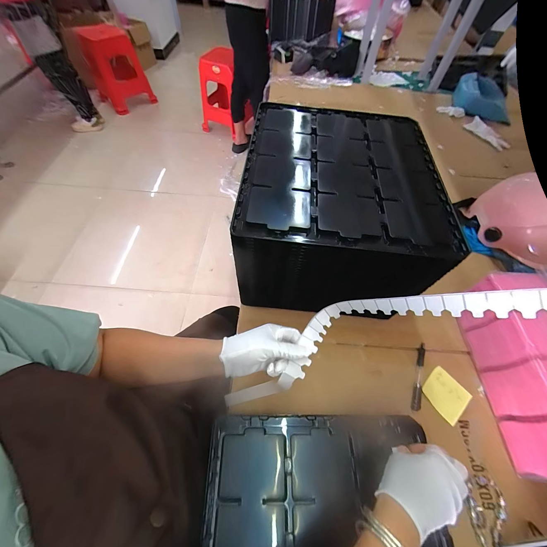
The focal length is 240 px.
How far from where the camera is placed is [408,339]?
521 mm

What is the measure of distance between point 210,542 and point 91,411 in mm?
242

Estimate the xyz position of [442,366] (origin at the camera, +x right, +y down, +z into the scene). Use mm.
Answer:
(344, 190, 498)

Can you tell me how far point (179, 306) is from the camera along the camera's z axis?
1.391m

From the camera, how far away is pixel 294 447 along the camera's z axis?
1.254ft

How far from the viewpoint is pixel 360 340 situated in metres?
0.521

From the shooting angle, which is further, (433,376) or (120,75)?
(120,75)

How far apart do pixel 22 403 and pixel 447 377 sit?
2.080 ft

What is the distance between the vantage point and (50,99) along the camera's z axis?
1.871 metres

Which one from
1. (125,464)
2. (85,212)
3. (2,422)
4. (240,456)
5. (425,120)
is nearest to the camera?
(2,422)

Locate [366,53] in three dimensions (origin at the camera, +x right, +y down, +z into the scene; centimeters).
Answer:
(43.5, -103.1, 114.2)

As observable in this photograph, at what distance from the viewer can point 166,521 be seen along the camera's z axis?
262 millimetres

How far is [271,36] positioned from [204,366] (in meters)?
1.846

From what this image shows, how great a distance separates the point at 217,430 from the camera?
1.252 feet

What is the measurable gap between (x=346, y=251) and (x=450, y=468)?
317 mm

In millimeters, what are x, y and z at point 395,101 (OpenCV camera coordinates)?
(523, -740, 1046)

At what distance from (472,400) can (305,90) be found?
1280mm

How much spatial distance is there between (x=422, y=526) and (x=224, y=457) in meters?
0.264

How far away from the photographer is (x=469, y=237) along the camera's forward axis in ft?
2.214

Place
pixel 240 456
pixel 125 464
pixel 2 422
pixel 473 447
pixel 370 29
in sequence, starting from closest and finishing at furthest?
pixel 2 422
pixel 125 464
pixel 240 456
pixel 473 447
pixel 370 29

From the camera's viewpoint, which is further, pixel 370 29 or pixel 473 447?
pixel 370 29

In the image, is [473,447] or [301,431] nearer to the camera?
[301,431]

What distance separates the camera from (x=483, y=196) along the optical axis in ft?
2.283
